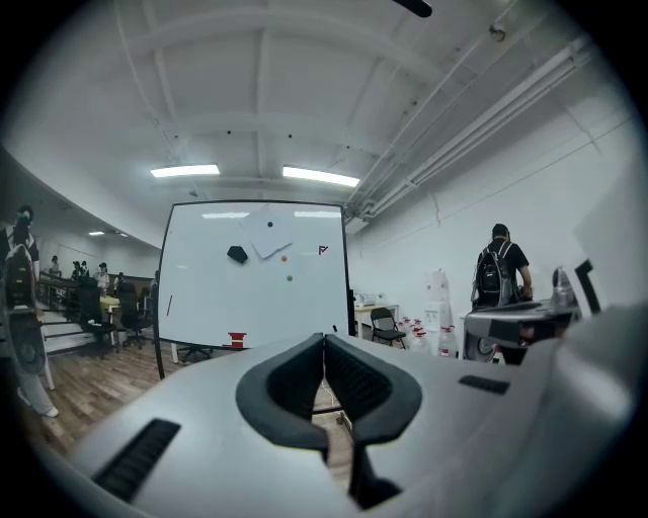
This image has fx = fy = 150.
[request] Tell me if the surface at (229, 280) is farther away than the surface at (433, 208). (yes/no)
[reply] no
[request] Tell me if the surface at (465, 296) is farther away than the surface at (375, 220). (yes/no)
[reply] no
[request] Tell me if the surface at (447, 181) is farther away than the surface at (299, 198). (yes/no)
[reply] no
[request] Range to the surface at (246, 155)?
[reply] Approximately 8.5 feet.
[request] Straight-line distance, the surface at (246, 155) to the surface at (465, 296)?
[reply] That's roughly 15.3 feet.
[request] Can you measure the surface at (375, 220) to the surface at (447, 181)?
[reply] 7.5 feet or so.
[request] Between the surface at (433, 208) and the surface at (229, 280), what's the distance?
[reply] roughly 10.6 feet
